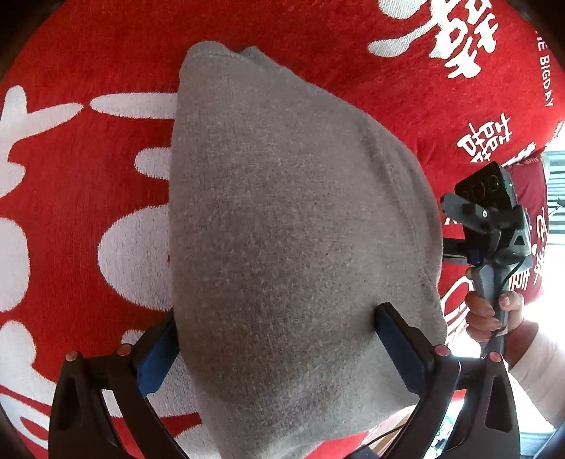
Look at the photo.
In camera coordinates, the spot at (x=212, y=368) has a depth of 7.2 cm.
Along the camera's viewing axis, the spot at (x=264, y=394) is 7.1 cm out.
Relative to the spot at (x=372, y=318), the spot at (x=431, y=106) is further back by 7.7 cm.
